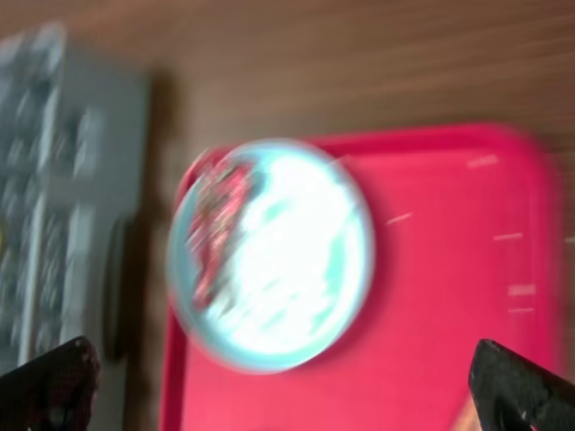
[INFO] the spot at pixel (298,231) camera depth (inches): 12.7
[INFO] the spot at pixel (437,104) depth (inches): 11.6
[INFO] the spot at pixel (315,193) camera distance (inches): 12.3
